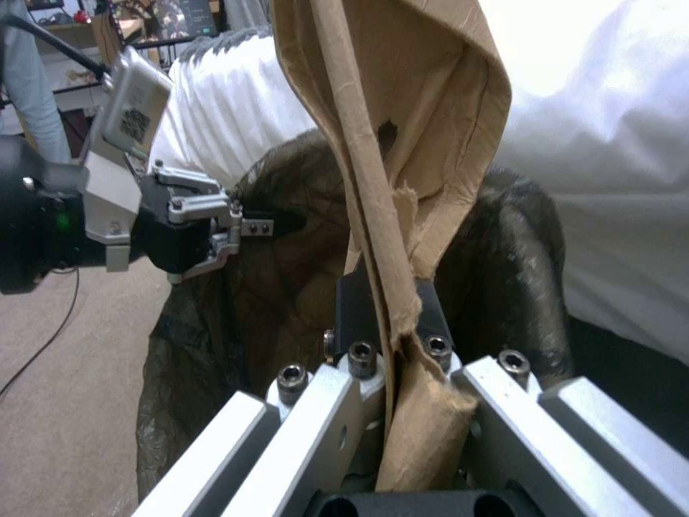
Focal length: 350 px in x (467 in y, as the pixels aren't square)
### How far off is the spot at (306, 70) from whoever took this picture (inches)? Roughly is fine.
4 inches

### The spot at (325, 94) further away than the spot at (512, 375)? Yes or no?
yes

### How far does the camera sit from the spot at (361, 378) (inches)? Roughly is fine.
4 inches

### Depth reading at the spot at (357, 283) (inches)? Roughly is fine.
5 inches

